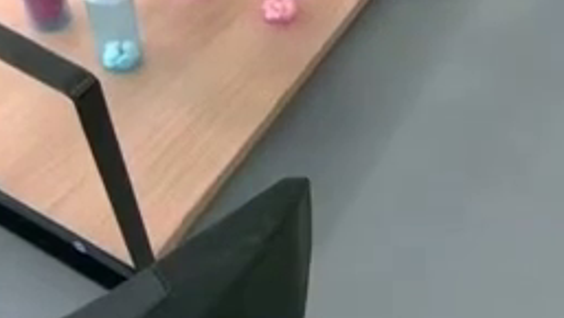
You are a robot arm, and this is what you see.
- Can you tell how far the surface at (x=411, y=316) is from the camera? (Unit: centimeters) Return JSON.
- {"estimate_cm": 38.7}
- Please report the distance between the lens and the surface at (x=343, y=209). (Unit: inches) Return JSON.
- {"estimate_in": 16.6}
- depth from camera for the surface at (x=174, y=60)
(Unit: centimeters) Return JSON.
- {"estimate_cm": 41.9}
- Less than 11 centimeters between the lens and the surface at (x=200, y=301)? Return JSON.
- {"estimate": true}
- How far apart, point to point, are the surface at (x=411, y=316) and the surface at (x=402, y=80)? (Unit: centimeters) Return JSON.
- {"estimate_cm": 16.3}
